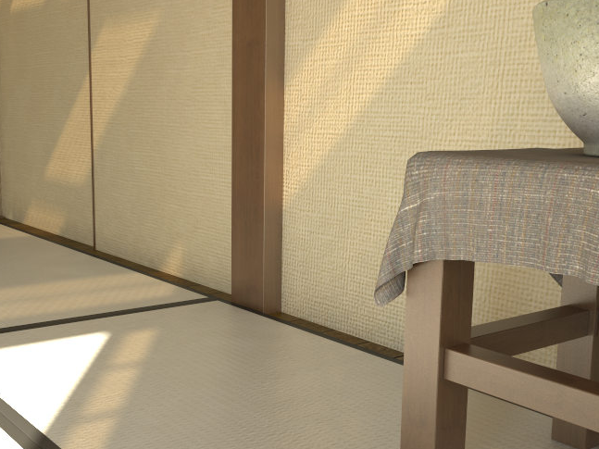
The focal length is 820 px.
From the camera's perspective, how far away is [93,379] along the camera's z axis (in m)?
1.99

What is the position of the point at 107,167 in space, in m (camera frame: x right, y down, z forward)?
(-0.87, -0.26, 3.70)

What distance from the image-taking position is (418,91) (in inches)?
85.8

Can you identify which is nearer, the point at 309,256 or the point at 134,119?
the point at 309,256

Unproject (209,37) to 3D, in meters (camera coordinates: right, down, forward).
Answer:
(-0.32, -0.67, 2.96)

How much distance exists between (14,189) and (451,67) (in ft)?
11.0

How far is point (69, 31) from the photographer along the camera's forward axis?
397cm

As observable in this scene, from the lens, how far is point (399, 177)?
2.26 metres

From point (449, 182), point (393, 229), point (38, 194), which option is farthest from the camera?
point (38, 194)

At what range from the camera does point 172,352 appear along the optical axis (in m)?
2.22

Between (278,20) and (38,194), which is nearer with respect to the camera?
(278,20)

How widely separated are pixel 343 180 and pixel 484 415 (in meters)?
0.89

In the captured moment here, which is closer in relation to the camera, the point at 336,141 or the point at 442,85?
the point at 442,85

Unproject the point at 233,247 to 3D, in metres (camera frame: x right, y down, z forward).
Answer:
(-0.22, 0.08, 2.79)

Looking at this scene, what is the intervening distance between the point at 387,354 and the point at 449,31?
88 cm

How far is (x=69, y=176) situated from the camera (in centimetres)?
410

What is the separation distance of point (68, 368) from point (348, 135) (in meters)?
1.02

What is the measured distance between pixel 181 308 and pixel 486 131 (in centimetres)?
120

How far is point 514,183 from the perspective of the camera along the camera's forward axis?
115cm

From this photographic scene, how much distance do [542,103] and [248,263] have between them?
1180 millimetres

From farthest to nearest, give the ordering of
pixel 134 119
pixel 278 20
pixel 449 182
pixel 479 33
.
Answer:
pixel 134 119
pixel 278 20
pixel 479 33
pixel 449 182

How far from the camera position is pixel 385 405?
185 cm

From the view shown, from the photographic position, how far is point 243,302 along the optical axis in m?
2.77
